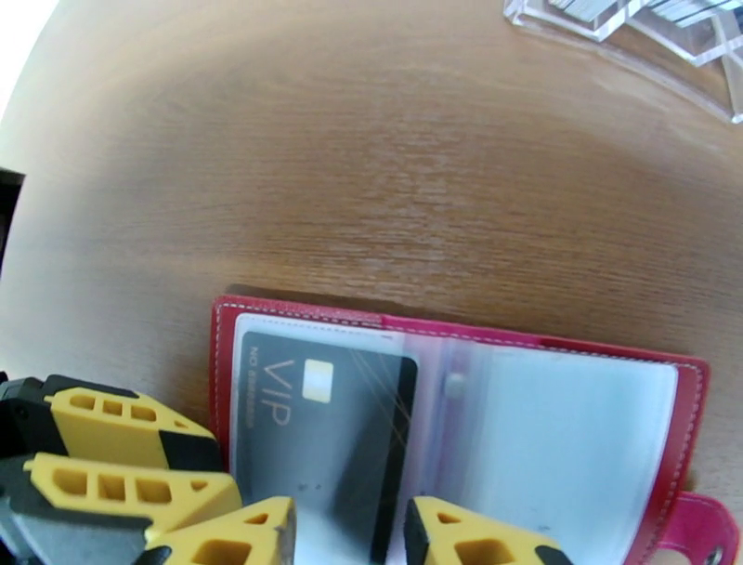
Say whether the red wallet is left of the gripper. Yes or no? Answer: no
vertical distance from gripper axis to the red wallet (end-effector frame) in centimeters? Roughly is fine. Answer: Moving 3 cm up aligns it.
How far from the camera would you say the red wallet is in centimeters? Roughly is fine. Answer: It's about 9 cm away.
